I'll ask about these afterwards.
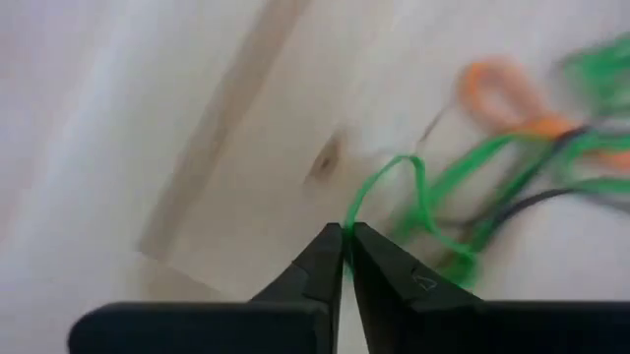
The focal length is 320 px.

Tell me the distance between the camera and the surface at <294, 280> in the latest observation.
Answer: 0.066 meters.
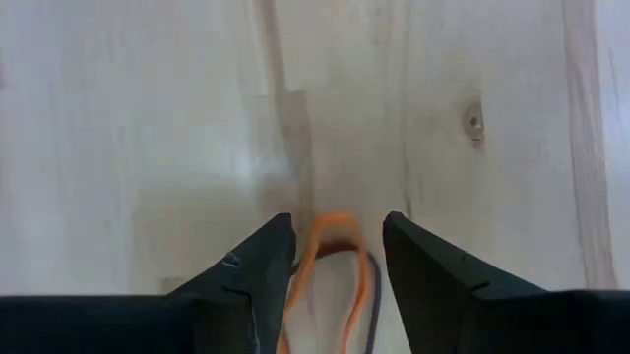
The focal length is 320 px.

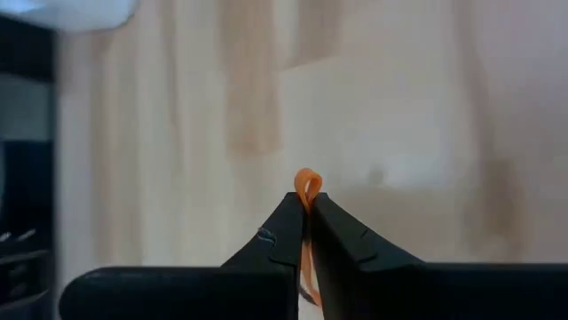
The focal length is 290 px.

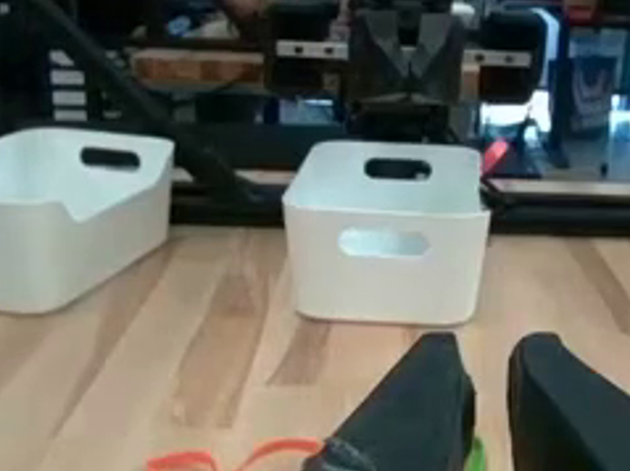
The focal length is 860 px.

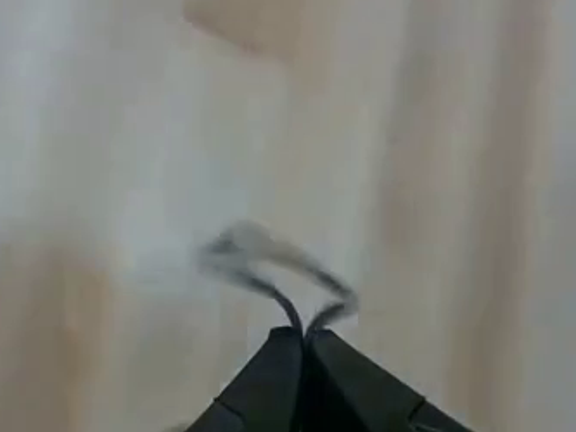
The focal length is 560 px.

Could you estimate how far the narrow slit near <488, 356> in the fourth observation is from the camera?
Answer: 0.533 meters.
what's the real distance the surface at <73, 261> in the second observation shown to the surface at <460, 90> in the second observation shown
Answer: 0.161 meters.
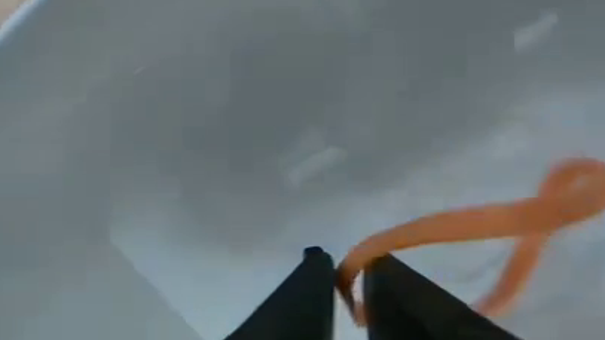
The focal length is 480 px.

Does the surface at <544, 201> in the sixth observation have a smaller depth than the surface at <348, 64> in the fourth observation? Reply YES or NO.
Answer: YES.
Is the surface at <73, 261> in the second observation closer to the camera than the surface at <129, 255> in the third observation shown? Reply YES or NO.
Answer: YES.
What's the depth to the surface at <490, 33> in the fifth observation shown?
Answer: 0.264 meters.
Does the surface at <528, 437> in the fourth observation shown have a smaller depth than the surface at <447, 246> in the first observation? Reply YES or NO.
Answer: YES.
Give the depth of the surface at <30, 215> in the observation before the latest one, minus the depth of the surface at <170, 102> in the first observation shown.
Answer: 0.069 meters.
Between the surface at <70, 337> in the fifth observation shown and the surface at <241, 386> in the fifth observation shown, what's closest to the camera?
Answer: The surface at <241, 386> in the fifth observation shown.
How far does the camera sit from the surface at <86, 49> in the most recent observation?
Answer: 0.130 meters.
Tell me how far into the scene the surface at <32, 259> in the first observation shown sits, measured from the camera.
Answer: 0.124 meters.
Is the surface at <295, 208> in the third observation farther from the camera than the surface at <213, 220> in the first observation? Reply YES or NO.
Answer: NO.
